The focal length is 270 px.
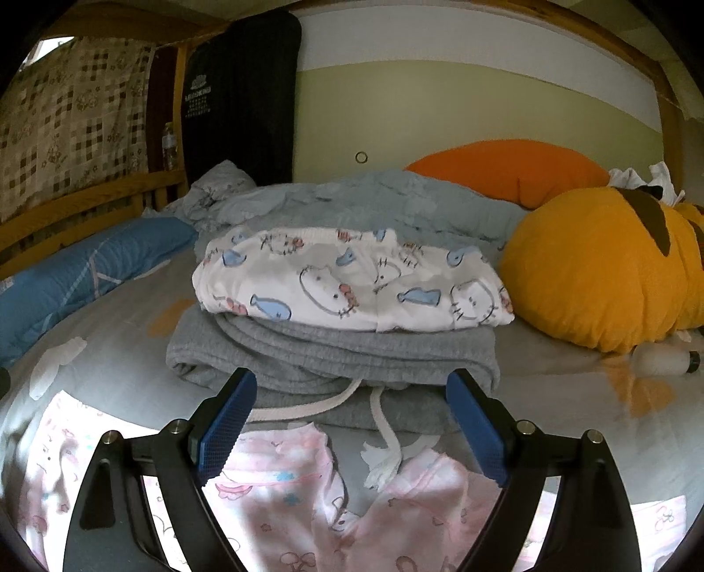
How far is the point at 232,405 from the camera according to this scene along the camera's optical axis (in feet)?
0.275

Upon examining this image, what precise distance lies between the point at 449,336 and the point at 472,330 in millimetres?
18

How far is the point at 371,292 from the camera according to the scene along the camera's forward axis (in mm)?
181

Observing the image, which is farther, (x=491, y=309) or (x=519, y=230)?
(x=519, y=230)

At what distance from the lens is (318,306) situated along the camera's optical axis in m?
0.172

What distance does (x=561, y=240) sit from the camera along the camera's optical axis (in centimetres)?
22.0

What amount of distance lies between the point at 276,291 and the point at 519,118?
0.859 metres

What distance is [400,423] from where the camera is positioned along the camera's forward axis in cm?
18.0

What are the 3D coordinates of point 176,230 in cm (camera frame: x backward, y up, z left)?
(-58.9, 17.5, 46.5)

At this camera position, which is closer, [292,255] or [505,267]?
[292,255]

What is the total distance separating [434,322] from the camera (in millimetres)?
169

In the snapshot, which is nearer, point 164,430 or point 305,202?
point 164,430

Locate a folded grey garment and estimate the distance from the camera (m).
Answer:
(335,357), 0.177 m

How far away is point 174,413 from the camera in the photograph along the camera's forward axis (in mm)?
176

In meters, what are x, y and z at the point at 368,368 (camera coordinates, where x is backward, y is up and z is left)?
(-0.174, -0.047, -0.010)

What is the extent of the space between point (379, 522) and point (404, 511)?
0.015 metres

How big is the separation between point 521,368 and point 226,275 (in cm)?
27.5

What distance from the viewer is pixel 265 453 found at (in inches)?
6.14

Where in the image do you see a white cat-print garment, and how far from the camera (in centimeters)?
(352,282), 18.4 centimeters
